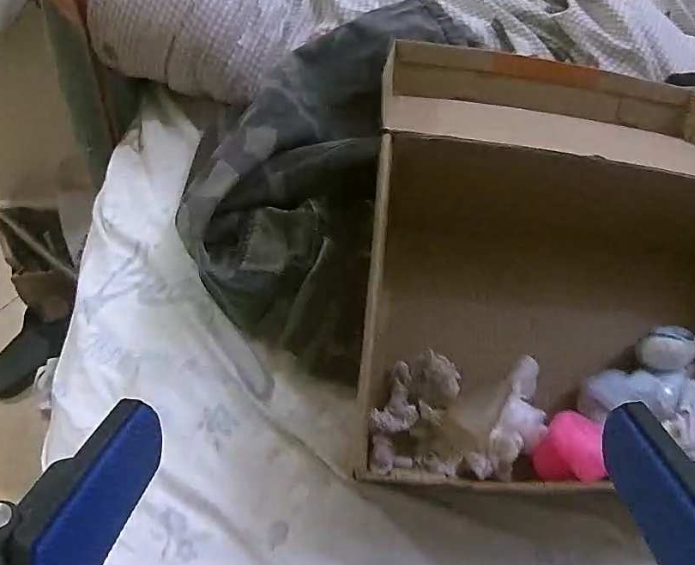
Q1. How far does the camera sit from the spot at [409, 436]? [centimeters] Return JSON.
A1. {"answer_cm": 30.4}

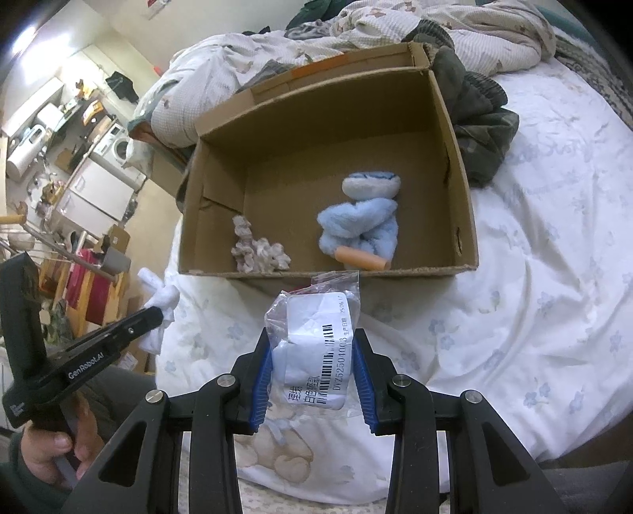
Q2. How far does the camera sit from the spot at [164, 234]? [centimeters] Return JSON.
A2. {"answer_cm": 143.0}

